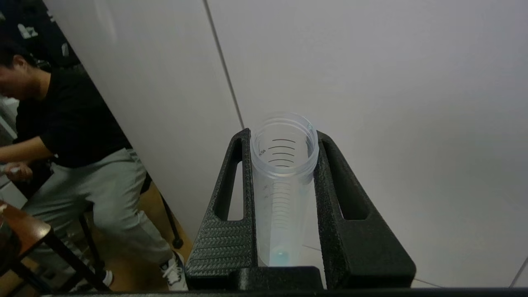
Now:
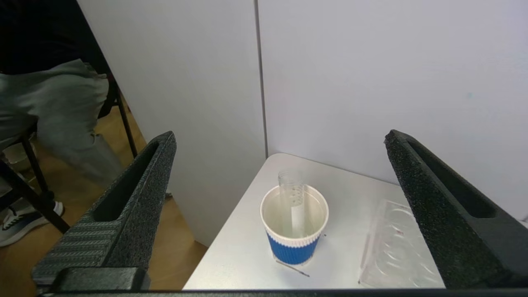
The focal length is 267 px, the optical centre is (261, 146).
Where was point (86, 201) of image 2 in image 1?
[131, 268]
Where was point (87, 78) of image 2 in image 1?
[130, 162]
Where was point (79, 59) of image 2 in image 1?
[124, 148]
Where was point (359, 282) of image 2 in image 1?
out of view
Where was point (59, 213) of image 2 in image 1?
[108, 284]
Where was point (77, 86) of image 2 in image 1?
[123, 172]
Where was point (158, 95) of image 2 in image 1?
[189, 193]
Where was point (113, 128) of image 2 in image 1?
[152, 193]
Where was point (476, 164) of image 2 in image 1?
[447, 262]
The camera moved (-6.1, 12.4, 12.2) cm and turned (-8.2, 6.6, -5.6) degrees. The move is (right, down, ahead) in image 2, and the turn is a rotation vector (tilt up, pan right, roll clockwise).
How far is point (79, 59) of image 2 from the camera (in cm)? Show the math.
In image 1: (124, 148)
Lens distortion: small
Corrected for the turn = (124, 148) rotated by (8.2, -6.6, 5.6) degrees = (83, 92)
Parallax in y = 92 − 59 = 33 px
Pixels from centre = 92 − 146 = -54 px
Depth = (focal length × move down − pixels from centre × move ahead) ÷ parallax = (267 × 12.4 − (-54) × 12.2) ÷ 33 = (3310.8 − (-658.8)) ÷ 33 = 3969.6 ÷ 33 = 120.3 cm
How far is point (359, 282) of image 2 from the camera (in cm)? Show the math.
In image 1: out of view, so can't triangulate
Depth ≈ 34.4 cm
